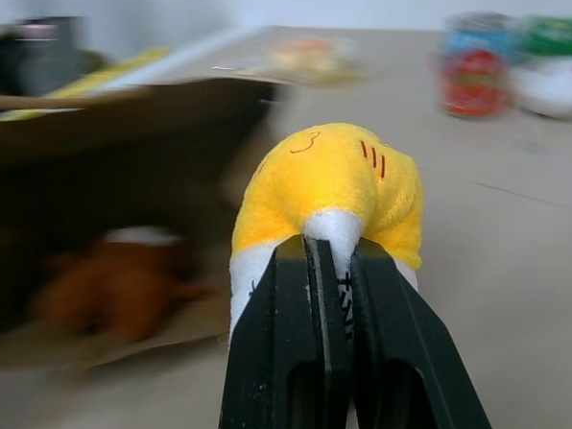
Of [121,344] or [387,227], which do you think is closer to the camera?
[387,227]

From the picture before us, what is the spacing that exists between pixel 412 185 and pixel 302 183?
0.04 meters

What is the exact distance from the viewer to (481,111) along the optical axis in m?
0.35

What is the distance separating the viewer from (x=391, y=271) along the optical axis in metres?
0.07

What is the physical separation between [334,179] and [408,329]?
0.152 feet

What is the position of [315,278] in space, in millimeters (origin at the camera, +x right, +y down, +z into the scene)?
(6, 12, 72)

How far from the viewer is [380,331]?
63mm

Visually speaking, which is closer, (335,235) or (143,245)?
(335,235)

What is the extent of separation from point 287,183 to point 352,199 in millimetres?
21

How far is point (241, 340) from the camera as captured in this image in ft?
0.21

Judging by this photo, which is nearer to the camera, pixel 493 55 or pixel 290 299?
pixel 290 299

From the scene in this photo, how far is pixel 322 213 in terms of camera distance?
3.57 inches

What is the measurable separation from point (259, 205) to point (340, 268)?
0.04m

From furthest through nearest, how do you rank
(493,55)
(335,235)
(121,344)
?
1. (493,55)
2. (121,344)
3. (335,235)

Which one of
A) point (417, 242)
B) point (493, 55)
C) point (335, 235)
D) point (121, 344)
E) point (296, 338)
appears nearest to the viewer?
point (296, 338)

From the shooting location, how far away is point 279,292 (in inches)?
2.67

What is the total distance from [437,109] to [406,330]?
0.35m

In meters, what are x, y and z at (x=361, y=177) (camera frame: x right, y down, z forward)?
(0.021, -0.010, 0.104)

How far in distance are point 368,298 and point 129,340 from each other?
0.565ft

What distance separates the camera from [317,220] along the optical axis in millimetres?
91

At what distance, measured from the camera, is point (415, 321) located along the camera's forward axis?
65mm

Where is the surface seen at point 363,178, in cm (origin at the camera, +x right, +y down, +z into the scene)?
(2.1, -1.0, 10.4)

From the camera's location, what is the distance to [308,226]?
0.09 meters
